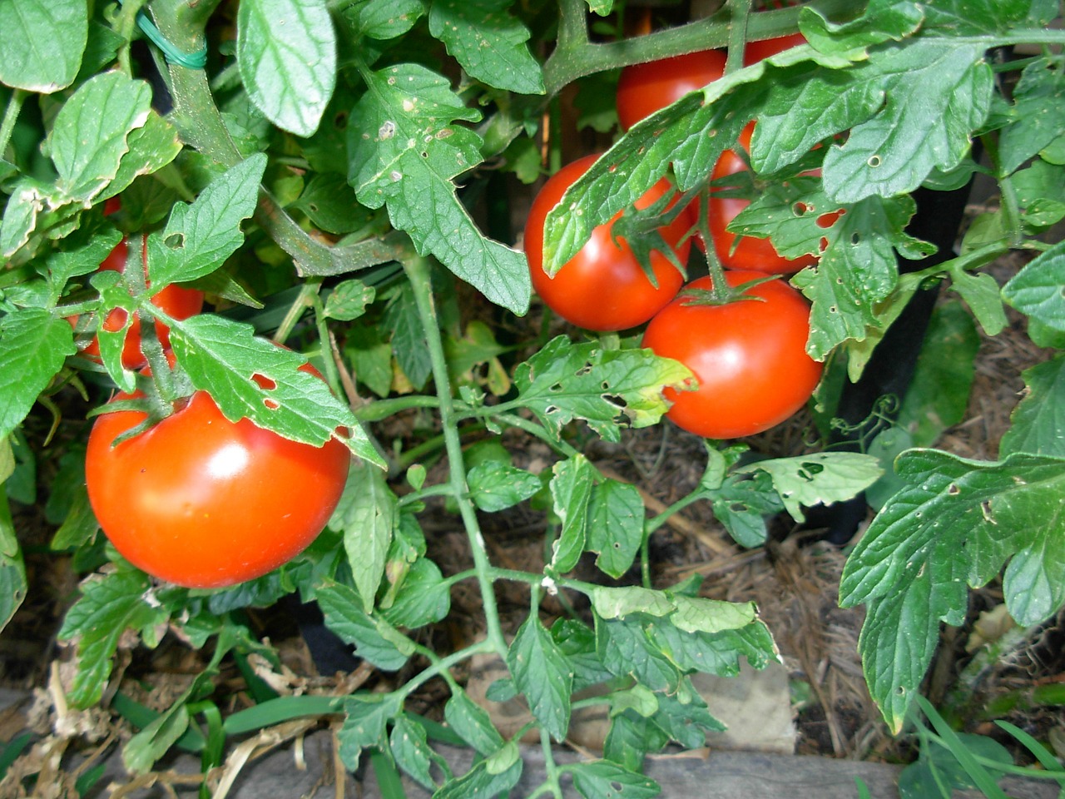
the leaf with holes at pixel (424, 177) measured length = 8 cm
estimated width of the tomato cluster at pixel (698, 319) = 8 cm
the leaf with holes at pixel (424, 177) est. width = 3 cm
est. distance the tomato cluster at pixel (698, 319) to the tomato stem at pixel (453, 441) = 9 cm
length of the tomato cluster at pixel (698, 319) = 12 cm
